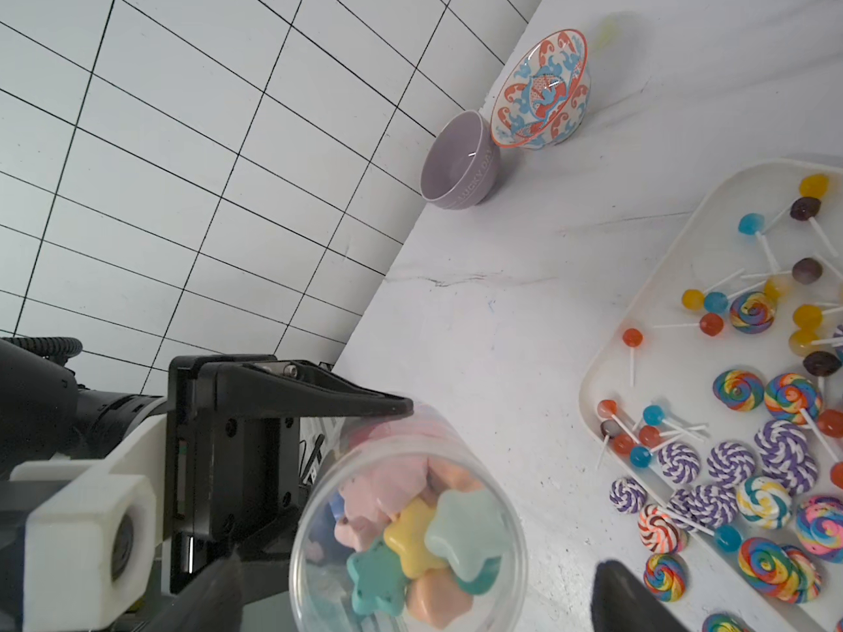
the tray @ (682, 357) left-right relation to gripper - Right
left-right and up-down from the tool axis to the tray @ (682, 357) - Right 19cm, then down 7cm
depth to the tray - 32cm
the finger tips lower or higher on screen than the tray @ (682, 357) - Lower
